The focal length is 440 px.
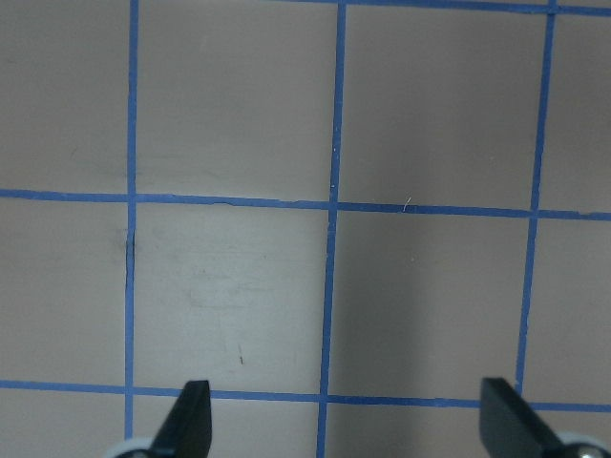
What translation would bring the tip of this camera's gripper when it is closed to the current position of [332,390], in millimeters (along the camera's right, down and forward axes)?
(17, 143, 385)

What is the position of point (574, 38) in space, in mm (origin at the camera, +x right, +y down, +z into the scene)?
(309, -222, 514)

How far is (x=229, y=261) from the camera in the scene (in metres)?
0.534

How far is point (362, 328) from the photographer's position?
1.771 ft

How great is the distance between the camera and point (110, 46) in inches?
20.22

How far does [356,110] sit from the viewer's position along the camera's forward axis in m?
0.520

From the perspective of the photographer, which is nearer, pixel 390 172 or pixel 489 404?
pixel 489 404

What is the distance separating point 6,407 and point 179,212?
331 millimetres

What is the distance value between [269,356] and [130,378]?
0.572 feet

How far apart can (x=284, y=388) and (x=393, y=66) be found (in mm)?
410

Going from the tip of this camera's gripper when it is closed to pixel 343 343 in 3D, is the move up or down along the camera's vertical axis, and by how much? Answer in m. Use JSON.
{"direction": "down", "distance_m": 0.084}

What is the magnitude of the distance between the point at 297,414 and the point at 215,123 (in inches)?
14.53

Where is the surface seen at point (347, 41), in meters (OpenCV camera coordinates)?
(0.043, -0.217, 0.514)

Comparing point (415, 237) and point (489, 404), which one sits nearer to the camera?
point (489, 404)

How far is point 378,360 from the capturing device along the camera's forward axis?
1.781ft

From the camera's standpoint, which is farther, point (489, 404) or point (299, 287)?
point (299, 287)

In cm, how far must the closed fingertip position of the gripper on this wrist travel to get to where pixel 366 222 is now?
37.9

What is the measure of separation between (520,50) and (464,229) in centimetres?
21.9

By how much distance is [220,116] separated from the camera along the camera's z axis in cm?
52.0

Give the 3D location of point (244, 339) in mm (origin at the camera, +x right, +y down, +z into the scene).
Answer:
(-79, 136, 541)

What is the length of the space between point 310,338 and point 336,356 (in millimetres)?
39

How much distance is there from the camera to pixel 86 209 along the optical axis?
0.528 metres

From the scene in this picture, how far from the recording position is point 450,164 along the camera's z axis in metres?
0.525

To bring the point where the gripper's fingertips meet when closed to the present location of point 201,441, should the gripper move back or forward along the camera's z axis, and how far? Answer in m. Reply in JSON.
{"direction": "back", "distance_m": 0.027}

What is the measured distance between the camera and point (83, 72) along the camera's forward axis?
51.6 centimetres
